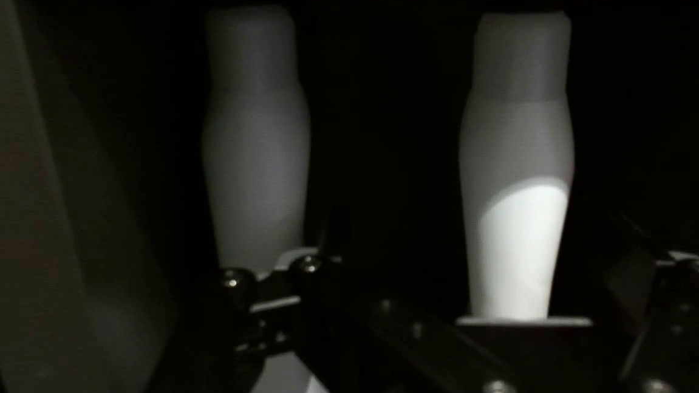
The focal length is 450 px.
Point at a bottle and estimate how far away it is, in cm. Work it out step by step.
Pixel: (517, 153)
Edge pixels: (460, 168), (573, 165)
Apparent size = sqrt((573 - 460)**2 + (168 - 165)**2) = 113 px
Actual size ~ 3.6 cm
Depth = focal length * actual size / apparent size = 450 * 3.6 / 113 = 14.3 cm
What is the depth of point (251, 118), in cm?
14.8
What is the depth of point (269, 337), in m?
0.113
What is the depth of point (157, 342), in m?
0.128
